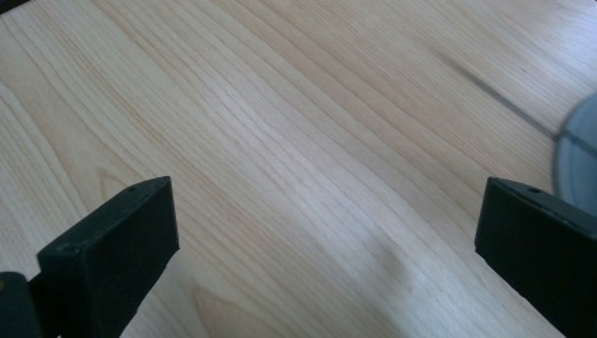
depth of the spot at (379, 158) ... 149 millimetres
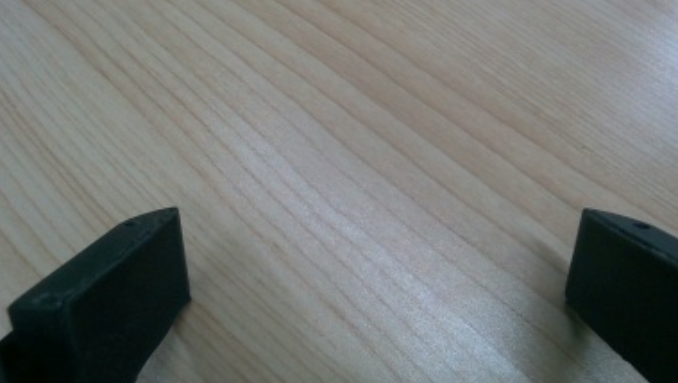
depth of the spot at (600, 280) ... 75 millimetres
